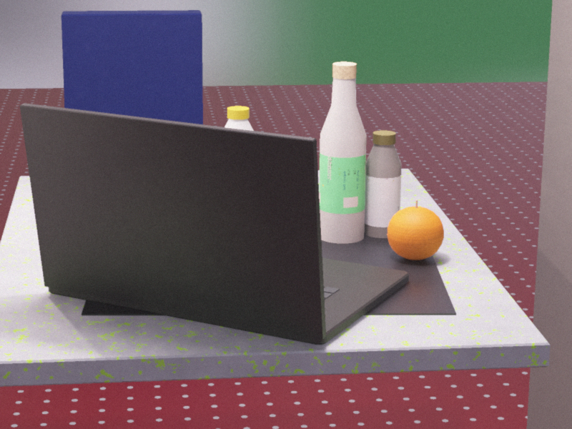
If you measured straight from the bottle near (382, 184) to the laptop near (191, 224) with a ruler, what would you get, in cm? 41 centimeters.
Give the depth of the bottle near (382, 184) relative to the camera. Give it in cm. 181 centimeters.
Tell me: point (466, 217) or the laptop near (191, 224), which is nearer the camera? The laptop near (191, 224).
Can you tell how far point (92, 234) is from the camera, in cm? 154 centimeters.
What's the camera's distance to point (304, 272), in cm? 143 centimeters.
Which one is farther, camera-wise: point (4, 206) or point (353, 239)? Point (4, 206).
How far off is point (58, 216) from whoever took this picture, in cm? 156 centimeters.
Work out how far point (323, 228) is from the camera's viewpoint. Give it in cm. 181 centimeters.
